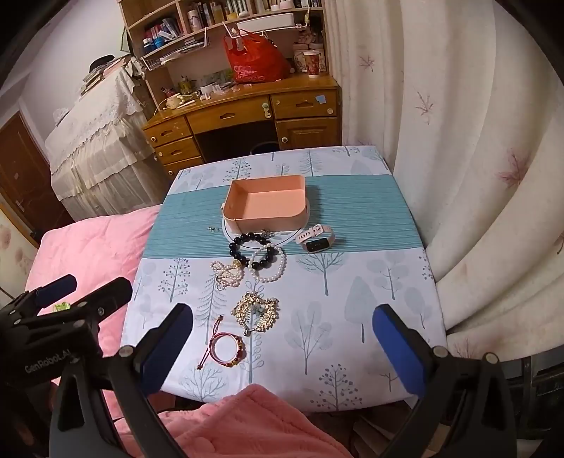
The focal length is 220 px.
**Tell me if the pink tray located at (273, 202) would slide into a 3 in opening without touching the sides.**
No

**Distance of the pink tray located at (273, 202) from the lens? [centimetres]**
50.2 cm

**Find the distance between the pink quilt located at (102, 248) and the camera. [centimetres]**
71.3 cm

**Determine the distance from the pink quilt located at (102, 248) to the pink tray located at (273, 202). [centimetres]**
81.8 cm

